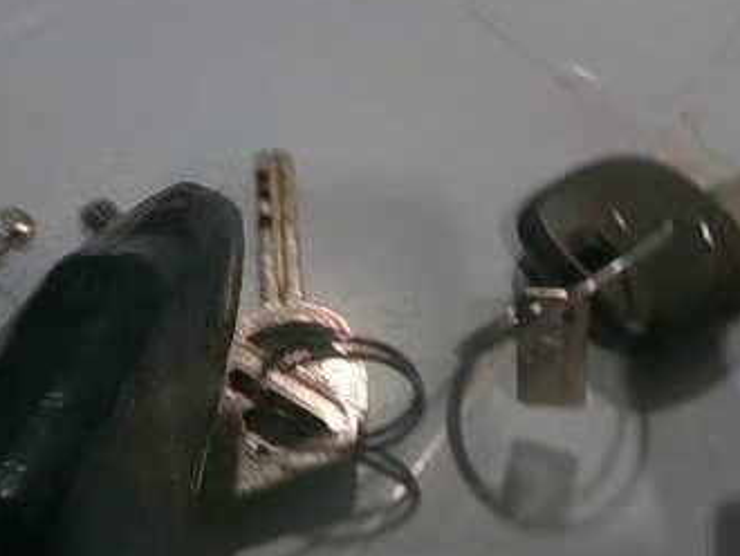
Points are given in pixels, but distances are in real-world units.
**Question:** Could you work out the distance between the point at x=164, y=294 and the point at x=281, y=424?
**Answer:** 4.1 cm

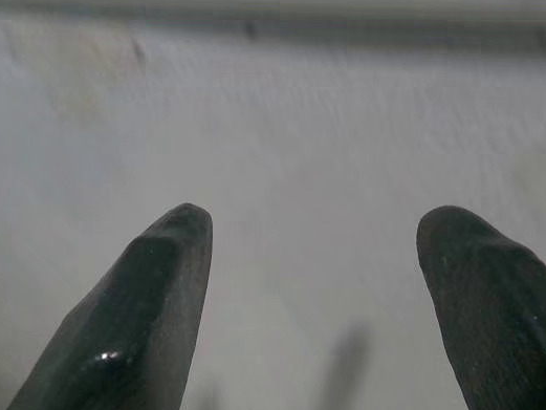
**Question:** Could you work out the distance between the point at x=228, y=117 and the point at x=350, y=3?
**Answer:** 5.7 cm

